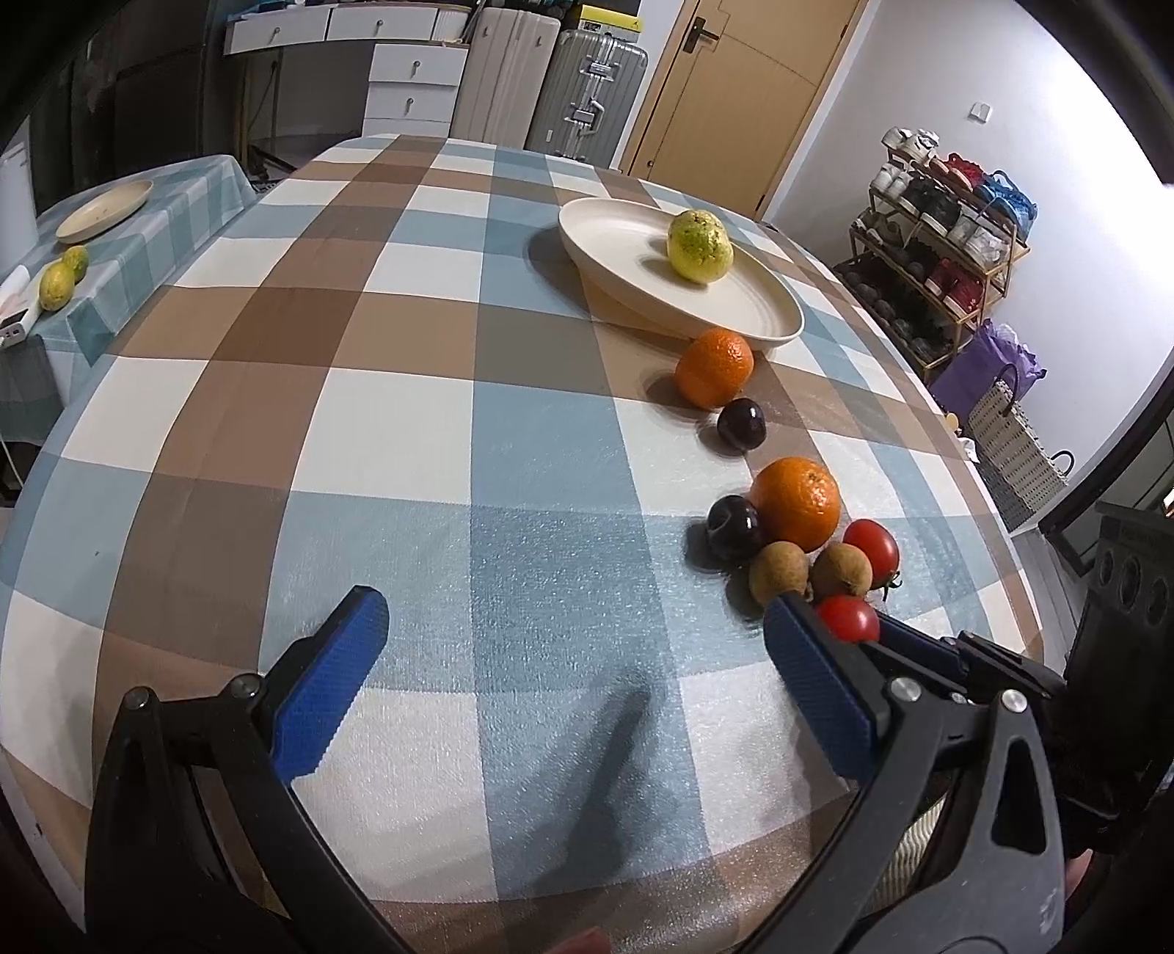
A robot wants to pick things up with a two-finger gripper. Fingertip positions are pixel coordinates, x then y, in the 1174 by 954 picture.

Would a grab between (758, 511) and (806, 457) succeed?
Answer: No

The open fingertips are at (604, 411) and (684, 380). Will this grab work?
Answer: No

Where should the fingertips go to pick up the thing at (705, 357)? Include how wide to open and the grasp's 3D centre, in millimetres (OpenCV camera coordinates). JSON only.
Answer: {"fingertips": [[696, 420], [745, 390]], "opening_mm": 52, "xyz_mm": [76, -28, 223]}

